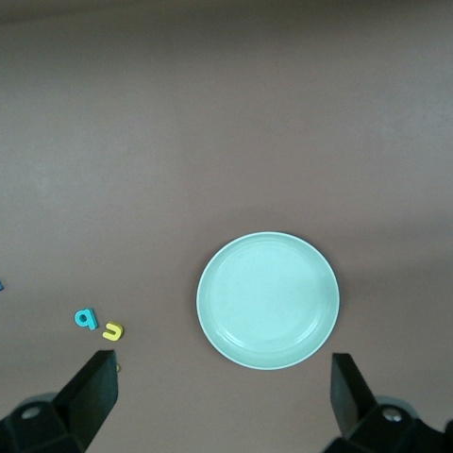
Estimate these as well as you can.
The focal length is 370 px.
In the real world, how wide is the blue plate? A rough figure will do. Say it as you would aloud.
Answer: twenty centimetres
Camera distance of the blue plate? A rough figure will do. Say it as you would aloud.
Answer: fifty-three centimetres
